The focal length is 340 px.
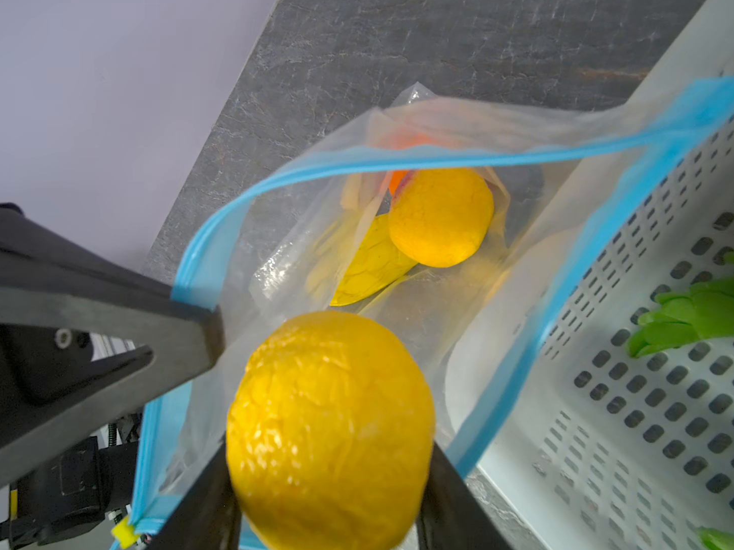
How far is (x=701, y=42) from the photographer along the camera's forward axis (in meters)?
0.146

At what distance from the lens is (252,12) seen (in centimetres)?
49.8

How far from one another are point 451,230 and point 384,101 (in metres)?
0.197

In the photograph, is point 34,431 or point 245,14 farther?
point 245,14

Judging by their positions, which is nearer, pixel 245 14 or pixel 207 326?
pixel 207 326

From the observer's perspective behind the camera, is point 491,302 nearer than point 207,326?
No

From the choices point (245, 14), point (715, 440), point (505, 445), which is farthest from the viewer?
point (245, 14)

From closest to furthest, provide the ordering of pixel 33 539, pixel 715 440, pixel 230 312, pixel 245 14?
pixel 230 312 < pixel 715 440 < pixel 33 539 < pixel 245 14

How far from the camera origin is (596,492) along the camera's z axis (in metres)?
0.175

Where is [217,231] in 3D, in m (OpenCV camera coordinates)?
(-0.038, -0.010, 0.082)

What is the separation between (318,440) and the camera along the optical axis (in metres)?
0.066

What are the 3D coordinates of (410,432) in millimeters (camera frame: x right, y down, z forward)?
(8, 30, 72)

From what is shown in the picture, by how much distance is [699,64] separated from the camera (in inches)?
5.73

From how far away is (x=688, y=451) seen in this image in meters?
0.209

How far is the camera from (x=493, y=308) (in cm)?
16.5

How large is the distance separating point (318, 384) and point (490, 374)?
0.111 m

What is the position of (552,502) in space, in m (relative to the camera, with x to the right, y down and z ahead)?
(0.073, 0.085, 0.150)

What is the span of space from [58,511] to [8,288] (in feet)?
1.146

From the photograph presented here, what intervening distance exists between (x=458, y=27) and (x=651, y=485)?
13.40 inches

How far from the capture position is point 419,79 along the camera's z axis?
326mm

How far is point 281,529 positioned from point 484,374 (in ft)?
0.386

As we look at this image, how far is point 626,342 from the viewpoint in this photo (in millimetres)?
227
